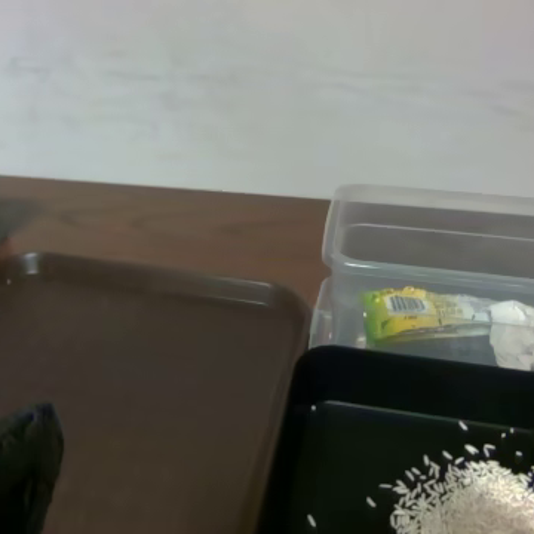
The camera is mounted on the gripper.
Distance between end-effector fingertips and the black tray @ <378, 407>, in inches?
The black tray @ <378, 407> sits 9.4in from the gripper's fingertips.
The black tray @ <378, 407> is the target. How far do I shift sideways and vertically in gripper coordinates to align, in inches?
In the gripper frame, pointing the fingers straight at the black tray @ <378, 407> calls for a shift of 2.3in right and 5.8in down.
